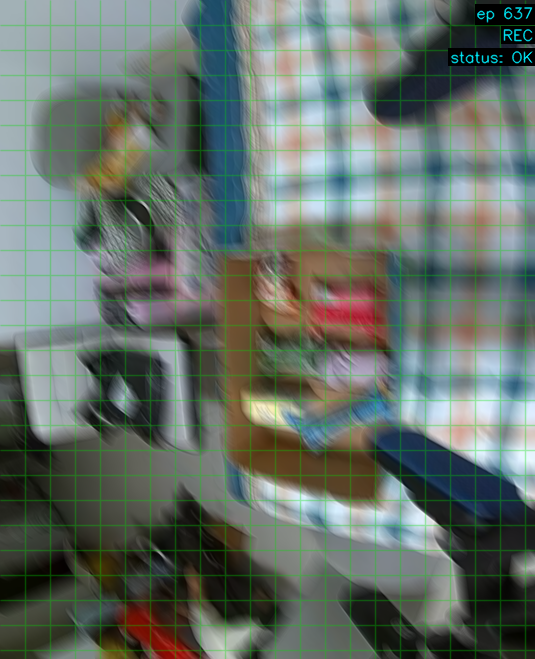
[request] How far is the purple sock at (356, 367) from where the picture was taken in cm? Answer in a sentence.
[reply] From the lens, the purple sock at (356, 367) is about 49.4 cm away.
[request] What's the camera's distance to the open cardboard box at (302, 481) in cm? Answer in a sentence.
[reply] The camera sees the open cardboard box at (302, 481) at a depth of 51.3 cm.
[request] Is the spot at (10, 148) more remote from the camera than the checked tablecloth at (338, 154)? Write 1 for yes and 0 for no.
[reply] 1
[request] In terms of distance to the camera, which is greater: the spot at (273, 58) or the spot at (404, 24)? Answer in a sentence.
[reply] Between the spot at (273, 58) and the spot at (404, 24), the object deeper in the scene is the spot at (273, 58).
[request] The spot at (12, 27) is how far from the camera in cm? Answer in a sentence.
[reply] The range from the camera to the spot at (12, 27) is 57.8 cm.
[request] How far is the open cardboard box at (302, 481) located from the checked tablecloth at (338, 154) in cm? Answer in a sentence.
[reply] Measured point to point, the open cardboard box at (302, 481) and the checked tablecloth at (338, 154) are 49.0 cm apart.
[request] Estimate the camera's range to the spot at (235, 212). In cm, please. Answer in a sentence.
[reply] From the lens, the spot at (235, 212) is about 62.1 cm away.
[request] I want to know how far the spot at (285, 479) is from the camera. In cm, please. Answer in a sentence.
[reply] The distance between the lens and the spot at (285, 479) is 52.1 cm.
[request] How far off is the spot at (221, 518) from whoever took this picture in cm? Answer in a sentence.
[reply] The image puts the spot at (221, 518) at a depth of 189.6 cm.
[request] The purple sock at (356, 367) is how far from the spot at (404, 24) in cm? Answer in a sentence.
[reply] The distance of the spot at (404, 24) from the purple sock at (356, 367) is about 53.3 cm.
